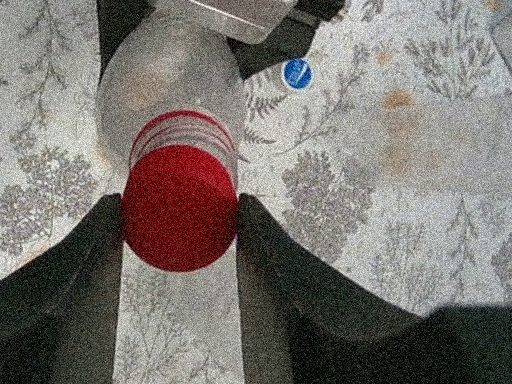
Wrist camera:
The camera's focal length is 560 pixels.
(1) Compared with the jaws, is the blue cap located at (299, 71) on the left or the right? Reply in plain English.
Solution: right
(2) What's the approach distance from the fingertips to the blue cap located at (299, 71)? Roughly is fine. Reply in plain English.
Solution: The blue cap located at (299, 71) is 0.25 m ahead.
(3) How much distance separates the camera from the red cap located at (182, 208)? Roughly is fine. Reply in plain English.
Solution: About 0.14 m from the camera.
